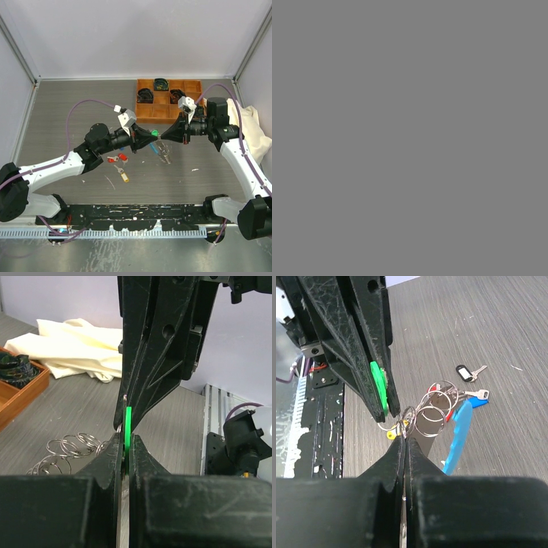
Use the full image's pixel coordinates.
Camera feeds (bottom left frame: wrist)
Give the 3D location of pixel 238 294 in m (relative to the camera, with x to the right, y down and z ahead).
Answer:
(0.071, -0.082, 0.156)

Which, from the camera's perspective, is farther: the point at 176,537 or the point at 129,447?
the point at 129,447

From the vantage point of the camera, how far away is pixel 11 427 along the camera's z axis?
41.7 centimetres

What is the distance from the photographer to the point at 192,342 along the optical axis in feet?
0.595

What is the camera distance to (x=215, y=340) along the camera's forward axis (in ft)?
2.048

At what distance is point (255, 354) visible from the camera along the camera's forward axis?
0.622 metres

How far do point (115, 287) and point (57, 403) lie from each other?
1.167ft

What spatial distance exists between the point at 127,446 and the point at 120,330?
560 millimetres

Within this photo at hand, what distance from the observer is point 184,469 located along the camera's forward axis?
0.468 meters

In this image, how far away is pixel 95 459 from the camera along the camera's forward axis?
97 mm

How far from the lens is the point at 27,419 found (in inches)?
17.29

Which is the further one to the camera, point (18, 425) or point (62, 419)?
point (62, 419)

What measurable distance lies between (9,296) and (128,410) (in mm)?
781

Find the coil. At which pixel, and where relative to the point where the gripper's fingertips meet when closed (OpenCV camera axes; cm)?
[68,446], offset (-12.4, 4.9, 27.7)

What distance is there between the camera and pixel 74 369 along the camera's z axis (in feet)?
1.840

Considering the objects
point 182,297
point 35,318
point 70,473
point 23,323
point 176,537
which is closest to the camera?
point 176,537

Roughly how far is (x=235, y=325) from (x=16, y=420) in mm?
573

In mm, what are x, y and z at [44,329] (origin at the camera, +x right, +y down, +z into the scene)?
(-230, -207, 547)
